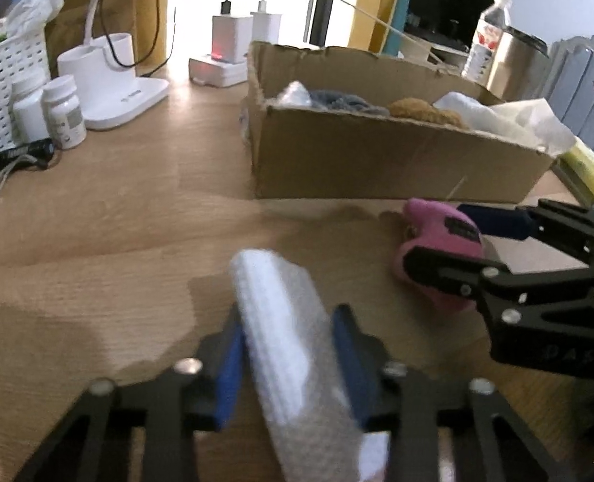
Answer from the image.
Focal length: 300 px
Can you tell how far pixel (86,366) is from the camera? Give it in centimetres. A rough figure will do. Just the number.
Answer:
10
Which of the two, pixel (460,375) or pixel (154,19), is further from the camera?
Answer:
pixel (154,19)
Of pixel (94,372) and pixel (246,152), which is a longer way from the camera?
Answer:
pixel (246,152)
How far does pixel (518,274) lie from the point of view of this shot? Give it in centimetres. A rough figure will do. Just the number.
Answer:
9
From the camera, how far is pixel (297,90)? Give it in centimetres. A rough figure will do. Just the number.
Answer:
18
